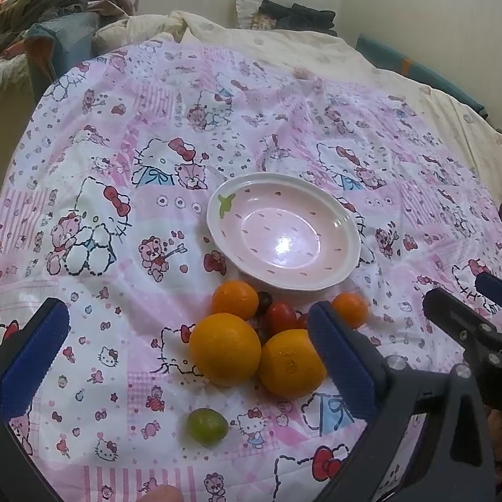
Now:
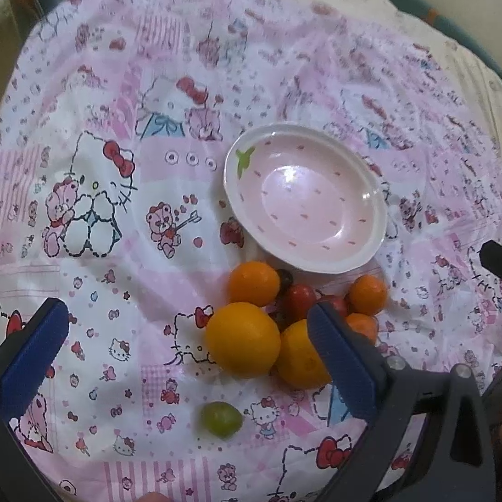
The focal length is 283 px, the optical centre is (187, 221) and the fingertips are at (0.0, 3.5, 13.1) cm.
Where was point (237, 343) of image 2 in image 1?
[220, 347]
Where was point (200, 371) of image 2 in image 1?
[185, 381]
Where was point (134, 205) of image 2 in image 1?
[128, 238]
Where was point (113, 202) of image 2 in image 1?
[110, 232]
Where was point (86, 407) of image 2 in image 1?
[72, 408]
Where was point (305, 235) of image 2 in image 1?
[283, 263]
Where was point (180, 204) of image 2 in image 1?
[168, 238]
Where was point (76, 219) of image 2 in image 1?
[77, 245]
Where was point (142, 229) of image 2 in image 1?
[135, 258]
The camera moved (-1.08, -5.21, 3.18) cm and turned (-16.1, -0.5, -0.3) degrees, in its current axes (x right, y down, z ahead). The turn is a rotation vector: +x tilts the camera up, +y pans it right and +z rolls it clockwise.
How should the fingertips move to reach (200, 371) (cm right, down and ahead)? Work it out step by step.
Same point in image 1: (185, 381)
Lens distortion: large, but it has little effect on this depth
Without the rotation = (185, 381) rotated by (16.1, 0.5, 0.3) degrees = (187, 288)
Shift in y = 288 - 371 = -83 px
Pixels from centre = 288 - 221 = 67 px
Depth = (focal length × move down - pixels from centre × move ahead) / shift = (283 × (-5.21) - 67 × 3.18) / (-83) = (-1474.43 - 213.06) / (-83) = -1687.49 / (-83) = 20.3 cm
Right of the camera ≈ 1.1 cm
Down from the camera ≈ 12.0 cm
From the fingertips = (right, down, depth) - fingertips = (1.1, 12.0, 20.3) - (0.0, 3.5, 13.1) = (1.1, 8.5, 7.2) cm
Would closing now pinch that exact spot? no
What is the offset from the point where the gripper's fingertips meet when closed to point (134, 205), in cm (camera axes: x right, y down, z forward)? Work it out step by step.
Same point in image 1: (128, 238)
Lens distortion: small
Without the rotation = (128, 238) rotated by (16.1, 0.5, 0.3) degrees = (129, 157)
Shift in y = 157 - 205 = -48 px
Pixels from centre = 157 - 221 = -64 px
Depth = (focal length × move down - pixels from centre × move ahead) / shift = (283 × (-5.21) - (-64) × 3.18) / (-48) = (-1474.43 - (-203.52)) / (-48) = -1270.91 / (-48) = 26.5 cm
Right of the camera = (x - centre x) × depth / focal length = (134 - 187) × 26.5 / 283 = -5.0 cm
Down from the camera = (y - centre y) × depth / focal length = (205 - 221) × 26.5 / 283 = -1.5 cm
From the fingertips = (right, down, depth) - fingertips = (-5.0, -1.5, 26.5) - (0.0, 3.5, 13.1) = (-5.0, -5.0, 13.4) cm
Would closing now pinch that exact spot? no
